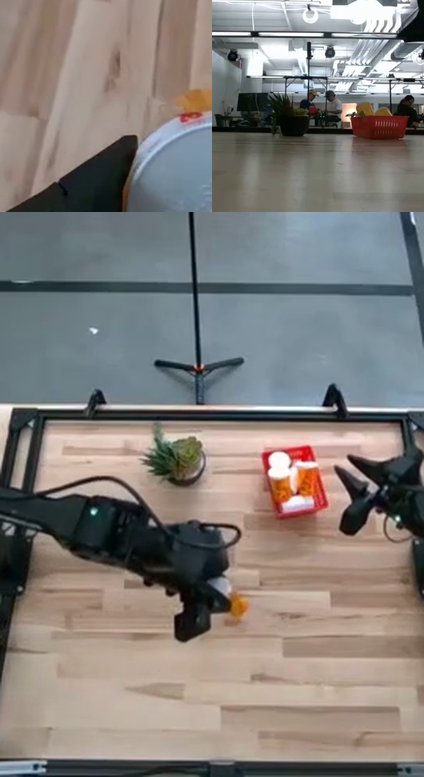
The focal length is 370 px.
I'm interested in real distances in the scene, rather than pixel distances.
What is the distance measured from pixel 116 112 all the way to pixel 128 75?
0.142ft

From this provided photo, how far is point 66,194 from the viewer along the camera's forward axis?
0.07 metres

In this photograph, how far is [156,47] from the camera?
0.40 metres

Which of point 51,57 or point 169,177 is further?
point 51,57

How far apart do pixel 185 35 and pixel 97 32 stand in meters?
0.10

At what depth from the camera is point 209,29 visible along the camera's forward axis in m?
0.42

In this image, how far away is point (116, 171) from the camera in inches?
3.29

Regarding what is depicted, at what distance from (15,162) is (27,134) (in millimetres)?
27

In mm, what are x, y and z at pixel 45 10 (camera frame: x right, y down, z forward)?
(-60, -100, 403)

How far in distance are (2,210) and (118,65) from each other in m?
0.17

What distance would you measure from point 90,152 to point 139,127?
0.05 meters

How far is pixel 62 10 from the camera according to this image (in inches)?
15.96

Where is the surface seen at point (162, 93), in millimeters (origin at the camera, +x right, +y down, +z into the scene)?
(60, -13, 386)

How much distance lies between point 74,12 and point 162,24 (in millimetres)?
97

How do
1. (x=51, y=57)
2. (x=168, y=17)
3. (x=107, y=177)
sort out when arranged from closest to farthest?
(x=107, y=177) → (x=51, y=57) → (x=168, y=17)

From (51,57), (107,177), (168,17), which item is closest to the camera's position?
(107,177)

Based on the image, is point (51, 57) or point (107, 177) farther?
point (51, 57)

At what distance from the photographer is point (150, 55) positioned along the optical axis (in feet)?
1.31

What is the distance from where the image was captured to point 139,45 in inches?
15.78

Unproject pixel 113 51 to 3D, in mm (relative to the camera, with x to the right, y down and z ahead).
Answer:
(10, -58, 396)

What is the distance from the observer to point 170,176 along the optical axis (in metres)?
0.08

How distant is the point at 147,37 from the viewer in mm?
405
